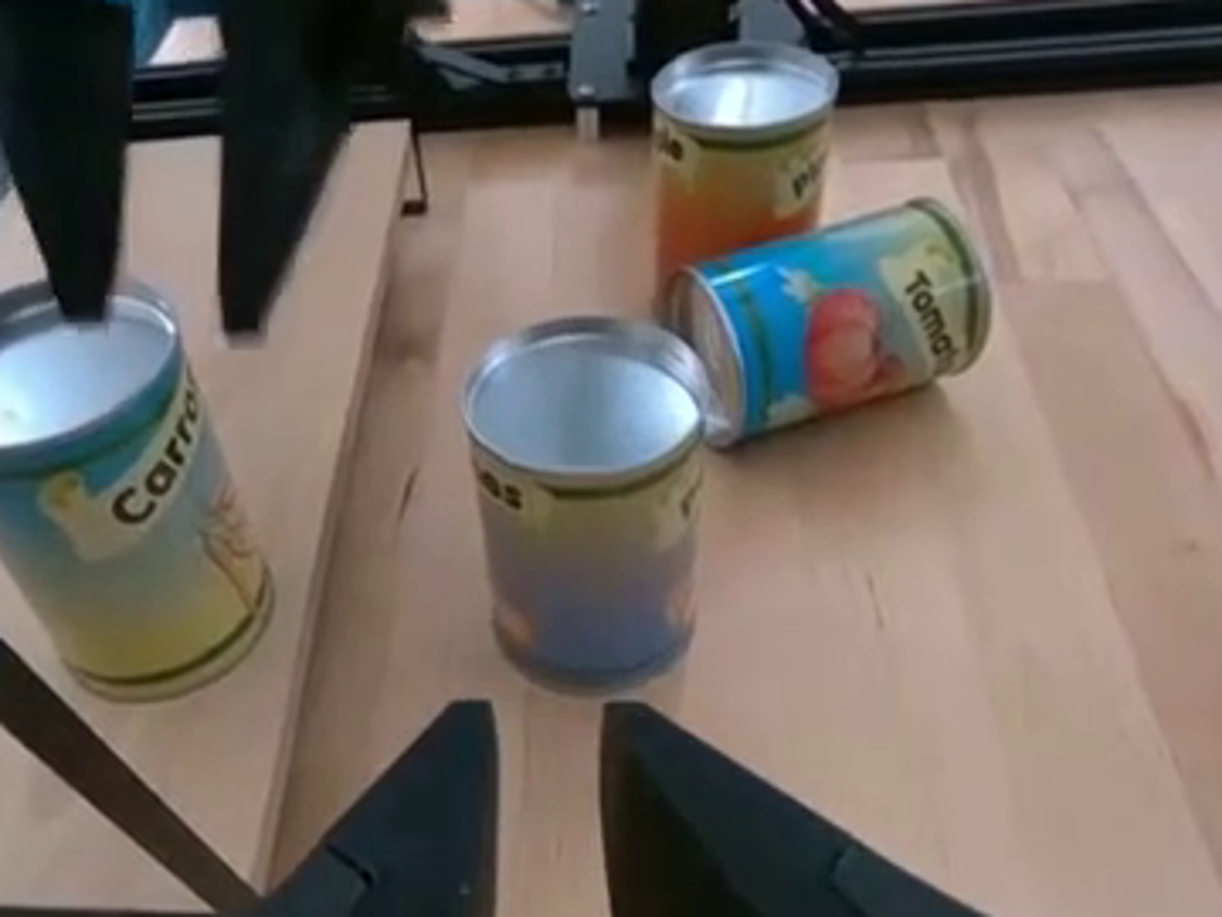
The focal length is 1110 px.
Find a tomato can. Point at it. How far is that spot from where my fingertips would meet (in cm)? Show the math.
Where the fingertips would meet: pixel (561, 770), depth ≈ 10.9 cm
Tomato can: pixel (846, 317), depth ≈ 38.0 cm
Forward = object depth − fingertip depth = 38.0 − 10.9 = 27.1 cm
Right of the fingertips ≈ 12.5 cm
Down from the fingertips ≈ -11.0 cm
Straight-line distance = √(forward² + right² + down²) = √(27.1² + 12.5² + (-11.0)²) = 31.8 cm
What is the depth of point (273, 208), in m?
0.214
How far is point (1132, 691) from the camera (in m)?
0.332
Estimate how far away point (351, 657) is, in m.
0.377
